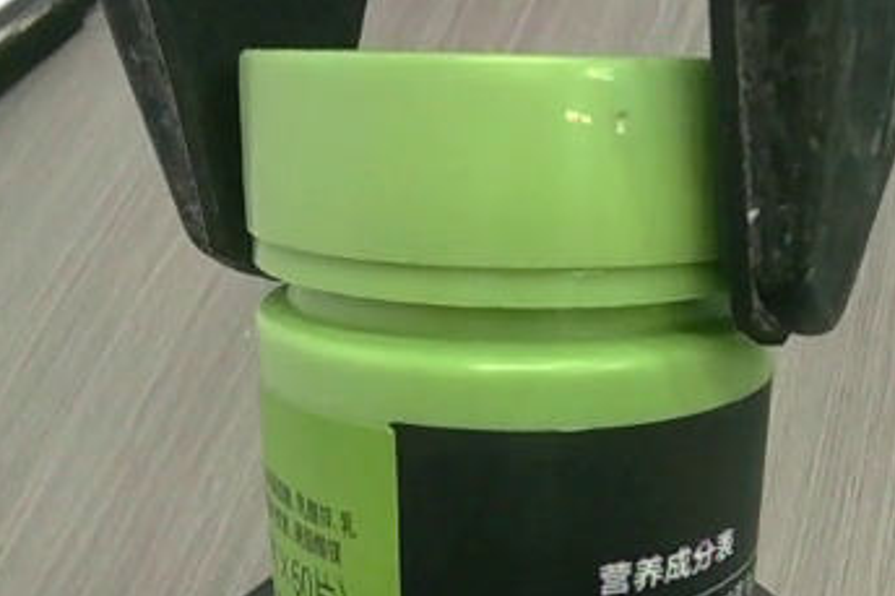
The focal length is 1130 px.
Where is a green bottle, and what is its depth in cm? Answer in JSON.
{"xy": [521, 508], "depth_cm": 8.9}
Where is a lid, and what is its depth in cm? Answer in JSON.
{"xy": [482, 157], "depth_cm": 8.0}
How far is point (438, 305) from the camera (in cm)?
8.5
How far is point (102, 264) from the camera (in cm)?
55.1
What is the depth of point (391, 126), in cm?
8.1
